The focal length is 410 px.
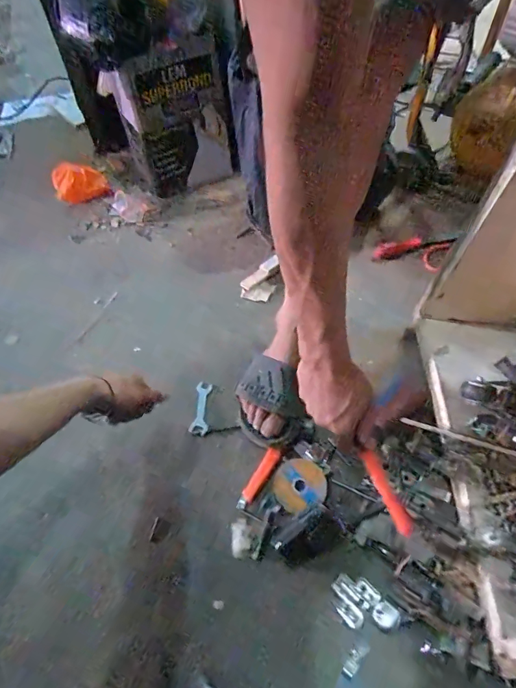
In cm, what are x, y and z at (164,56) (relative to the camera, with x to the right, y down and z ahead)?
(-21.2, -64.9, 90.8)

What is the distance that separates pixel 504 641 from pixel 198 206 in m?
1.009

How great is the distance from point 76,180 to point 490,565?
4.013ft

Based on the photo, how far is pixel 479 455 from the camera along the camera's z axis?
22.06 inches

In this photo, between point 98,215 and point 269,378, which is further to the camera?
point 98,215

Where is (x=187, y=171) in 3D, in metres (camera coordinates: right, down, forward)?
(-0.189, -0.458, 1.076)

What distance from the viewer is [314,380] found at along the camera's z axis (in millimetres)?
484

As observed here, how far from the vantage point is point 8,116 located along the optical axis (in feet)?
4.837

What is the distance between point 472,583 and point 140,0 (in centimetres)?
117.7

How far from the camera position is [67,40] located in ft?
3.433

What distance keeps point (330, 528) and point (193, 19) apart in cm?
109.2

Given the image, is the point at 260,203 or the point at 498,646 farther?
the point at 260,203

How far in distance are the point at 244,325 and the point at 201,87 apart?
61.3cm

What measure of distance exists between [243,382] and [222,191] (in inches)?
24.15

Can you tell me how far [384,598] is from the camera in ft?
1.698

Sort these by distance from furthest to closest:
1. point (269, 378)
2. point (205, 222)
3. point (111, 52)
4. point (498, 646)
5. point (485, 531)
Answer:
1. point (205, 222)
2. point (111, 52)
3. point (269, 378)
4. point (485, 531)
5. point (498, 646)

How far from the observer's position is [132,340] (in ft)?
2.676

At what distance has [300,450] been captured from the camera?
636mm

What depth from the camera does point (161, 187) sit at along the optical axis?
106.0 cm

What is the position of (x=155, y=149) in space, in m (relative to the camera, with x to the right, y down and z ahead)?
(-0.259, -0.489, 1.016)

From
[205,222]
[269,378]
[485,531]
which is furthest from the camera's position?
[205,222]

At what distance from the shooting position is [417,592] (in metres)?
0.513

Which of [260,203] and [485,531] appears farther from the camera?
[260,203]
